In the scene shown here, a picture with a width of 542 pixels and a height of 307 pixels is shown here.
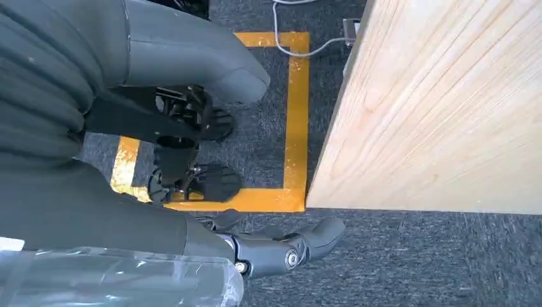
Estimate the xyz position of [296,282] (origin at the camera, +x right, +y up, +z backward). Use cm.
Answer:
(6.1, -31.3, -68.0)

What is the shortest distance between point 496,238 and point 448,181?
393 mm

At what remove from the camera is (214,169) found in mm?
774

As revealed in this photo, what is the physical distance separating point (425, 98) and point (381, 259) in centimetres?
56.6

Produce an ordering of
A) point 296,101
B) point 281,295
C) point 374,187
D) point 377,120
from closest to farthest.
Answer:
point 377,120 < point 374,187 < point 281,295 < point 296,101

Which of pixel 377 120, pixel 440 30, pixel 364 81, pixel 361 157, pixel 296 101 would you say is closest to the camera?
pixel 440 30

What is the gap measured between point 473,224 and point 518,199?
0.547ft

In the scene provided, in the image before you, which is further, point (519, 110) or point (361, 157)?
point (361, 157)

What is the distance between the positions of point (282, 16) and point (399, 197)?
760 millimetres

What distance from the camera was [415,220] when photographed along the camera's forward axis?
723 mm

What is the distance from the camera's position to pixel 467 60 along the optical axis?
0.194m

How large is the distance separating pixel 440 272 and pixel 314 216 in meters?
0.331

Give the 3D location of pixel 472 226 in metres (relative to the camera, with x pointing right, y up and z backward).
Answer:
(0.523, -0.185, -0.711)

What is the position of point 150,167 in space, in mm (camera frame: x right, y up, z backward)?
(-357, -36, -814)

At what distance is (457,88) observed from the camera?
22.4 cm

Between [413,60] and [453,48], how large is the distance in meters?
0.025

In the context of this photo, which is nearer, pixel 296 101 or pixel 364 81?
pixel 364 81

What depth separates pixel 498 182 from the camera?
46.2 centimetres

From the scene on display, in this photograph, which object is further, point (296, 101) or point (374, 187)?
point (296, 101)

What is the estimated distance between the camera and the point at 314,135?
828mm

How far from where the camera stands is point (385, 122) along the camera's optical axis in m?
0.284

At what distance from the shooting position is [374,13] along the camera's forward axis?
16.1 cm

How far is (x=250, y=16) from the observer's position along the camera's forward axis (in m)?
1.009
